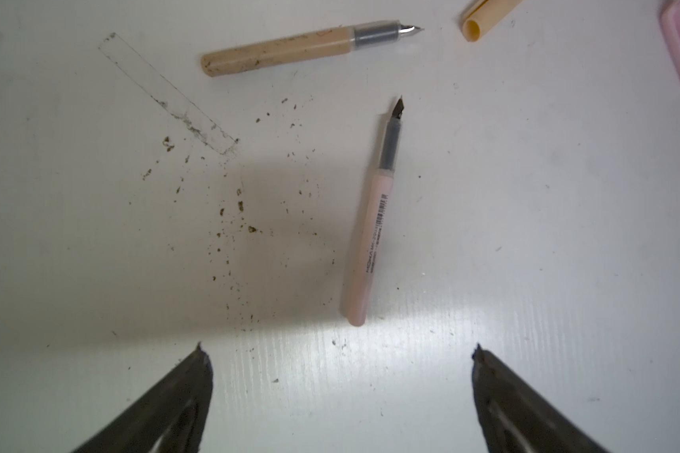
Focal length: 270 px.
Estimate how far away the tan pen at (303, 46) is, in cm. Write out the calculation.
Physical span ≈ 12.4 cm
Opposite edges: (200, 66), (416, 26)
Span in pixels = √((416 − 200)² + (66 − 26)²) = 220 px
Distance = focal length × physical span ÷ span in pixels = 270 × 12.4 ÷ 220 = 15.2 cm
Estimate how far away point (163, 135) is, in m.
0.14
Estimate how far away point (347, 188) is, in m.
0.15
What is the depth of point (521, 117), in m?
0.17
